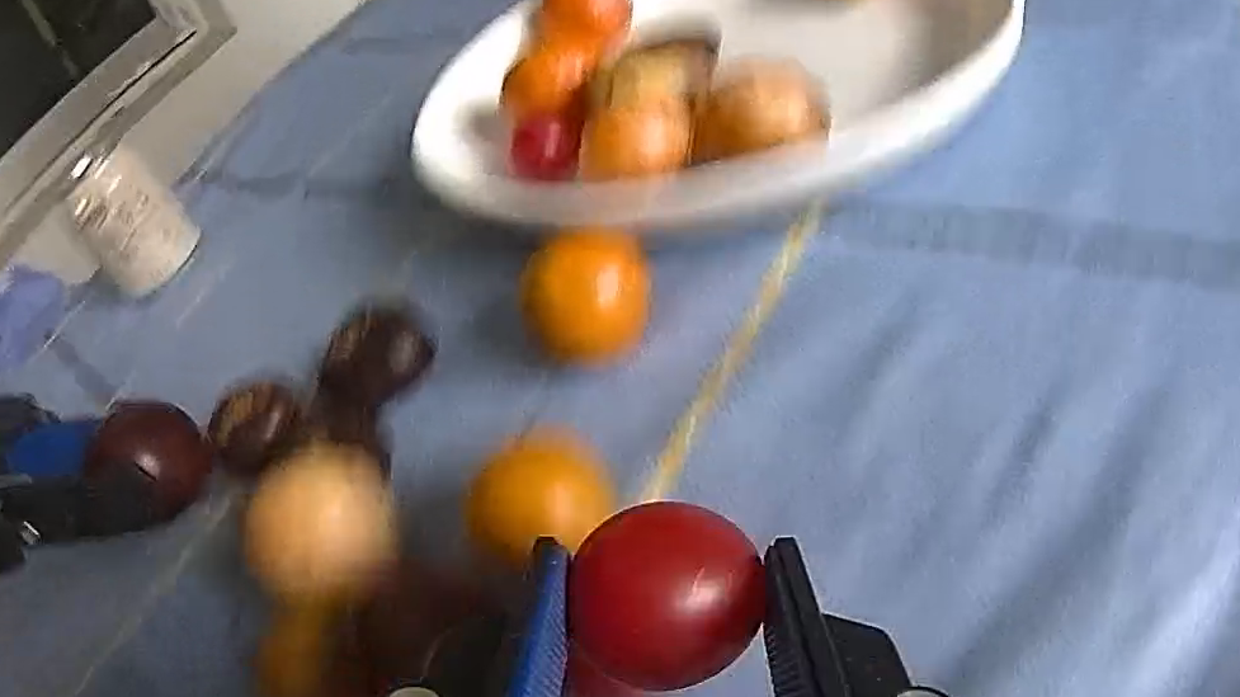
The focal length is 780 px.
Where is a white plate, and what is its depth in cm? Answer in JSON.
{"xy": [906, 62], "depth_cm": 28.8}
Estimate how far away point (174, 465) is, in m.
0.18
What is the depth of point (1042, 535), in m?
0.16
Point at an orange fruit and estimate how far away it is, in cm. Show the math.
Location: (589, 281)
Edge pixels: (585, 230), (585, 359)
Span in the image = 359 - 230 = 129 px
Physical span ≈ 3.6 cm
Depth = focal length · physical span / span in the image = 780 · 3.6 / 129 = 21.8 cm
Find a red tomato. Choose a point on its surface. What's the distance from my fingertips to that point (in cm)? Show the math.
Where the fingertips would meet: at (675, 580), depth ≈ 12.9 cm
Red tomato: at (666, 596), depth ≈ 11.0 cm
Forward = object depth - fingertip depth = 11.0 - 12.9 = -1.9 cm
Right of the fingertips ≈ -0.1 cm
Down from the fingertips ≈ -0.3 cm
Distance = √(forward² + right² + down²) = √((-1.9)² + (-0.1)² + (-0.3)²) = 1.9 cm
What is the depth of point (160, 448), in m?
0.18
